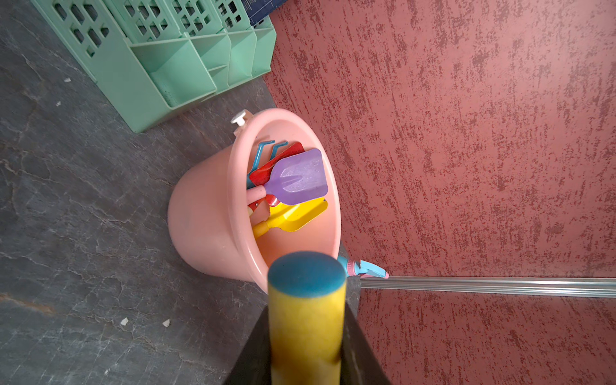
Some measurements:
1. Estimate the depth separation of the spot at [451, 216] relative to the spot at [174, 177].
Approximately 29.8 cm
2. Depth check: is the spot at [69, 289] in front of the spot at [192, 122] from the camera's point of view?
Yes
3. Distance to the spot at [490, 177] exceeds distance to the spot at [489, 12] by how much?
Approximately 15.3 cm
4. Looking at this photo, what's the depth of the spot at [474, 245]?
Approximately 65.0 cm
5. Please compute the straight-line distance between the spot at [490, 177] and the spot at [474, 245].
Approximately 23.1 cm
